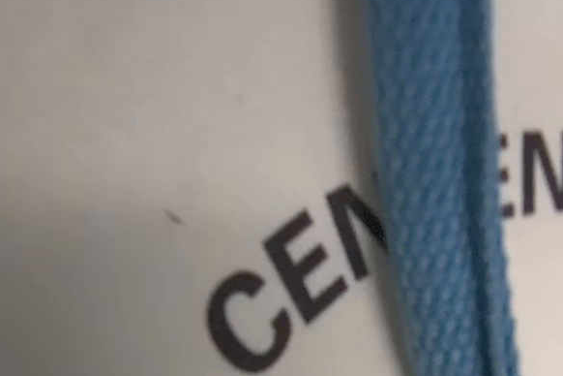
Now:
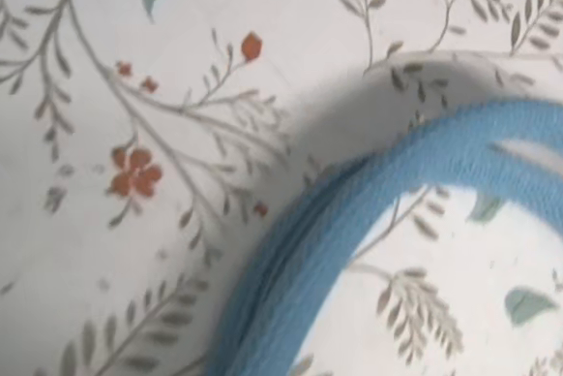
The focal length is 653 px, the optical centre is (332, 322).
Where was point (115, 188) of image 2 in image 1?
out of view
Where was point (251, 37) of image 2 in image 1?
out of view
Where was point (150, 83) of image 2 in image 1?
out of view
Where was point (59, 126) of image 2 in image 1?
out of view
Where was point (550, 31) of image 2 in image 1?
out of view
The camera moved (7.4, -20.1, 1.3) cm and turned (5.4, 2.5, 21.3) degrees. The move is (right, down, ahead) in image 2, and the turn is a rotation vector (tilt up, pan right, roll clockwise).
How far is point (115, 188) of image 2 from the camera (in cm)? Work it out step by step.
In image 1: out of view, so can't triangulate
Depth by eye ≈ 15.6 cm
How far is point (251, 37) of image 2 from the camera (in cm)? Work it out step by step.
In image 1: out of view, so can't triangulate
Depth by eye ≈ 18.3 cm
